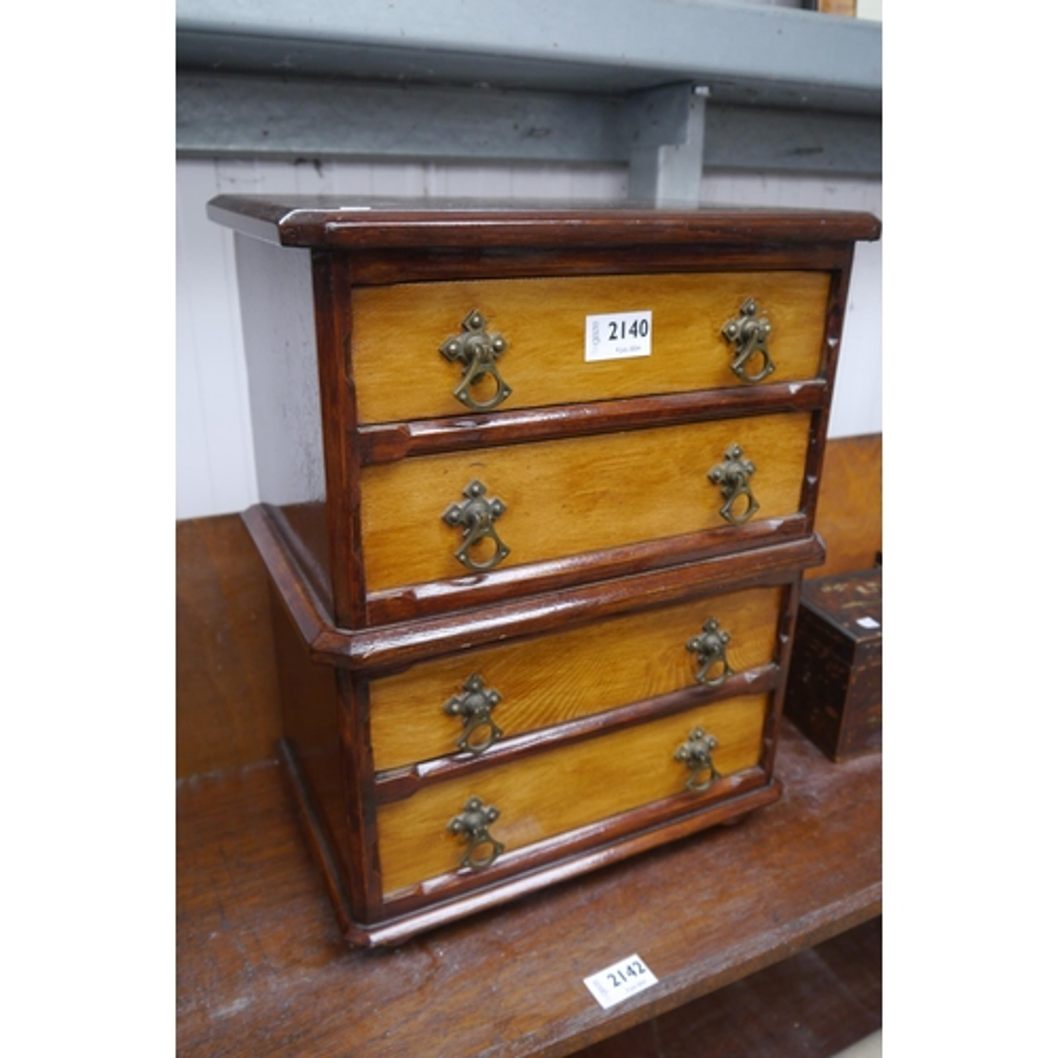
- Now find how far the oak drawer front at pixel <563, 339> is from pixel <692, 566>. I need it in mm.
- Straight line: 191 mm.
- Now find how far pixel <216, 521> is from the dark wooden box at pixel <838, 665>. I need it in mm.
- Straight line: 509 mm.
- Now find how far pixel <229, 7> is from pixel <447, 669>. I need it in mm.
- Straight line: 423 mm.
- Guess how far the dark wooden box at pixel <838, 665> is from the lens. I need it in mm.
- 1075 mm, roughly.
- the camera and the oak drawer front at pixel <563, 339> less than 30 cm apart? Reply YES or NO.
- NO
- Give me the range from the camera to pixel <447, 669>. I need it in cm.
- Pixel <447, 669> sits about 83.6 cm away.
